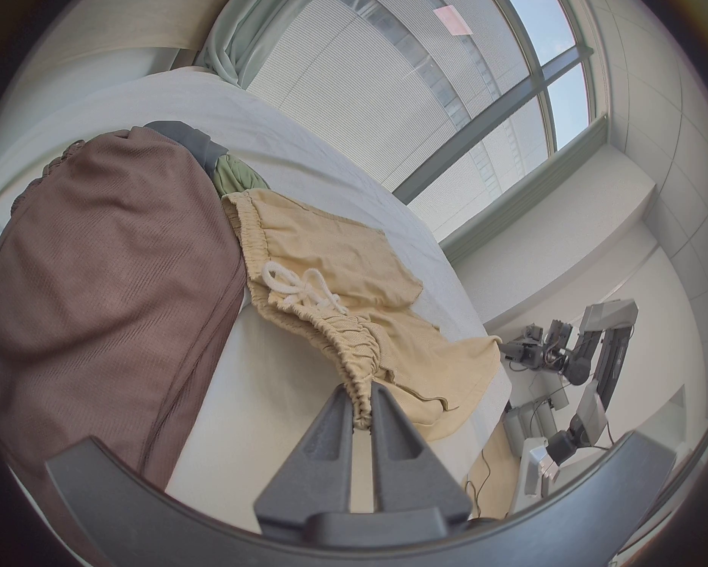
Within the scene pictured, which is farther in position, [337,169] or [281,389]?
[337,169]

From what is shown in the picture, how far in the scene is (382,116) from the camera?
102.0 cm

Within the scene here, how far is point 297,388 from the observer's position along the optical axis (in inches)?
7.47

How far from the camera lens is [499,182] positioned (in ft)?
4.891

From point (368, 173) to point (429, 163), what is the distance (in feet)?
1.634

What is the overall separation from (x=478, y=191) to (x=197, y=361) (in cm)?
213.3

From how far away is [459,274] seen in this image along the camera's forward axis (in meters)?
2.095

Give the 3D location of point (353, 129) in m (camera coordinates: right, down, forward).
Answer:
(-0.005, -0.988, 1.066)

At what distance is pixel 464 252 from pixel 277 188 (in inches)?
83.32

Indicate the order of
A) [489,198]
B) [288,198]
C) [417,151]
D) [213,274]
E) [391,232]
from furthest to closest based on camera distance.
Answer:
[489,198], [417,151], [391,232], [288,198], [213,274]

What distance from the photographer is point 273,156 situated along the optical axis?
41.5 centimetres

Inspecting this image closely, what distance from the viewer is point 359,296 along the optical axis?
297mm

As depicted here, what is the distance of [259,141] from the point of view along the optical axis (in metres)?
0.416

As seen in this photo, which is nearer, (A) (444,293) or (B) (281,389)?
(B) (281,389)

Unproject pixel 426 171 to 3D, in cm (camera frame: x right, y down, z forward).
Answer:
(55.9, -87.0, 134.8)

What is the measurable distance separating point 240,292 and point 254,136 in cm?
48.5

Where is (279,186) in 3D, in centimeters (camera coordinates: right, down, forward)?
(-15.5, -20.2, 37.0)

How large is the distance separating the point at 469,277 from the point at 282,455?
2.328 meters

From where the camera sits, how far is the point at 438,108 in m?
1.009

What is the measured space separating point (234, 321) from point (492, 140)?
6.440 ft

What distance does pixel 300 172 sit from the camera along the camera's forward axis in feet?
1.548

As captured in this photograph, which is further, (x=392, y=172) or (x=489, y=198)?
(x=489, y=198)

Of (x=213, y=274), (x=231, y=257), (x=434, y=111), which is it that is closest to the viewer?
(x=213, y=274)
